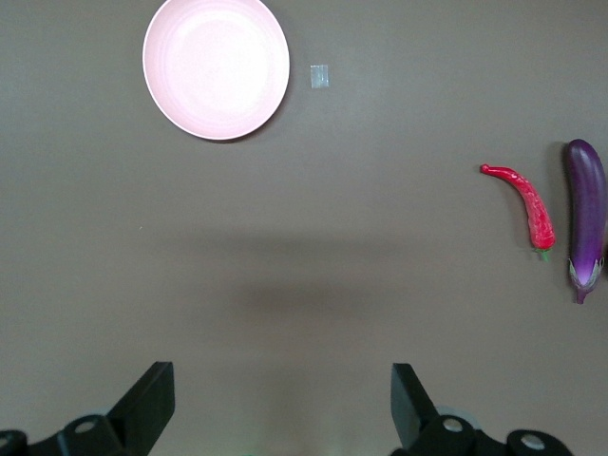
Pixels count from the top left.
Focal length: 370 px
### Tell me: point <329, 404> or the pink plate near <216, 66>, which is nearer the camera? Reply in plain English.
In the comparison between point <329, 404> and the pink plate near <216, 66>, the closer to the camera is the pink plate near <216, 66>.

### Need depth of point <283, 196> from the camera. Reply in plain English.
Looking through the camera, point <283, 196> is about 55.1 centimetres away.

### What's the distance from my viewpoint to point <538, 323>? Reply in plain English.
The depth of point <538, 323> is 58.5 centimetres.

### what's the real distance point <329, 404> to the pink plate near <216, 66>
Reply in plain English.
distance from point <329, 404> to the pink plate near <216, 66> is roughly 55.6 centimetres

